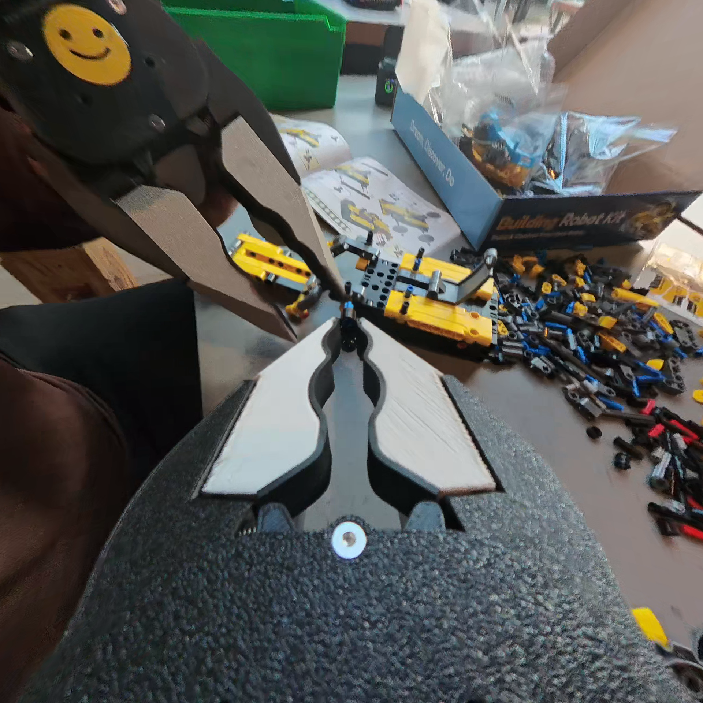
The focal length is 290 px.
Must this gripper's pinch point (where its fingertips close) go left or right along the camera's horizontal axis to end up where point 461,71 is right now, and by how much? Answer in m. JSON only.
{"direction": "right", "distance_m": 0.116}

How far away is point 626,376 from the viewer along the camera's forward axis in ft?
0.72

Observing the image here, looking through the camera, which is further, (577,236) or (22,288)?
(22,288)

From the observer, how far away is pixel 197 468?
0.07 metres

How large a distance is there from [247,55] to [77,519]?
1.777 ft

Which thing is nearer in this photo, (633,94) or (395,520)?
(395,520)

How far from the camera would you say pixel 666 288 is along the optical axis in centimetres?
29.7

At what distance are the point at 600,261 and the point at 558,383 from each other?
0.593 feet

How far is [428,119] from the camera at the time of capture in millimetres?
352

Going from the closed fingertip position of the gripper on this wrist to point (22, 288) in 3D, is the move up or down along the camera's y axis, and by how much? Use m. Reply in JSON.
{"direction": "up", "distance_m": 0.210}

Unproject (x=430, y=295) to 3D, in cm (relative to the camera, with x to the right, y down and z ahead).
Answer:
(5.6, -3.9, 20.6)

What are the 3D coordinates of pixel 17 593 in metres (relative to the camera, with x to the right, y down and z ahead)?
(-0.163, 0.118, 0.144)

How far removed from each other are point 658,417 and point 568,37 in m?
0.54

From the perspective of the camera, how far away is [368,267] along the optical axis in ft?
0.77

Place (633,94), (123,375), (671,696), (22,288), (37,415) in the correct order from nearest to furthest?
(671,696)
(37,415)
(123,375)
(633,94)
(22,288)

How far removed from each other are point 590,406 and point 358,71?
0.76 meters

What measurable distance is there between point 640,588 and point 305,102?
25.34 inches

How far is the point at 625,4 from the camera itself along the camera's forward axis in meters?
0.40

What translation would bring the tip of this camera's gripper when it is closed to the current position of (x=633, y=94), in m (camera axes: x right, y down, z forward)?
(0.353, -0.308, 0.216)

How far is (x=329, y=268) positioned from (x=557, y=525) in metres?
0.15

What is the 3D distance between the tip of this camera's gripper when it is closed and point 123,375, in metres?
0.28

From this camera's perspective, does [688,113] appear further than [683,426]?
Yes

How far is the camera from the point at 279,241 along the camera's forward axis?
0.20m

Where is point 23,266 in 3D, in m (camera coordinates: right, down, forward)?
(-0.837, -0.216, 0.752)

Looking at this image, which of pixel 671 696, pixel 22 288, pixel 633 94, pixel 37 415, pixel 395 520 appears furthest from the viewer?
pixel 22 288

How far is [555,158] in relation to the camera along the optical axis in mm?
376

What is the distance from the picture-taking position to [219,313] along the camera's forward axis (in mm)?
226
